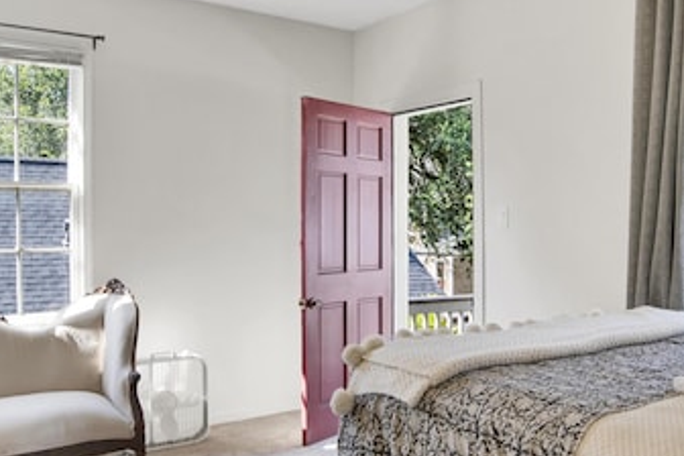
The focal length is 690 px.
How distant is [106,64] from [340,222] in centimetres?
167

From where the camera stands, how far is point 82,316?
395 centimetres

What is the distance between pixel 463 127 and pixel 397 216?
292 centimetres

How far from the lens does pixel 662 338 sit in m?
2.17

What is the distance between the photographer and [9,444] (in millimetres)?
3189

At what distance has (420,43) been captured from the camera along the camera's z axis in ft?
14.7

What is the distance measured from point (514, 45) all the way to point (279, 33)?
1800mm

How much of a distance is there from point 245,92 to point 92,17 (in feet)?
3.29

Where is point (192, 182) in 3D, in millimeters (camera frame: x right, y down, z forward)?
(-937, -289, 4519)

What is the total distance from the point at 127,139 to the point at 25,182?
1.98 ft

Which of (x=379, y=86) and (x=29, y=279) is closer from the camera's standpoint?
(x=29, y=279)

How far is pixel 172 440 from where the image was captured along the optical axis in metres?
4.19

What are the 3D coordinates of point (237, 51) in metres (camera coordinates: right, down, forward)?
(-0.68, -1.17, 4.69)

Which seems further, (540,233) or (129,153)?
(129,153)

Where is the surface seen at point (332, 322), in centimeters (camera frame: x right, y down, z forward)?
(-5, 58, 426)

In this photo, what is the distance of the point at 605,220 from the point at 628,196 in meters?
0.17

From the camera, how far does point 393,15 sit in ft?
15.5

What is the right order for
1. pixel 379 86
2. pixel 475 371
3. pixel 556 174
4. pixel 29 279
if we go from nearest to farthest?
pixel 475 371 < pixel 556 174 < pixel 29 279 < pixel 379 86

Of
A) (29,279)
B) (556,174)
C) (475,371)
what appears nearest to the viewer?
(475,371)

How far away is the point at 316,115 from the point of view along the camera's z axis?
13.7 feet

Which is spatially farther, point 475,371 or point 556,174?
point 556,174

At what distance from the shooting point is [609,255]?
3.17 m

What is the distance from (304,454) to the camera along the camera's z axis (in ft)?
12.8
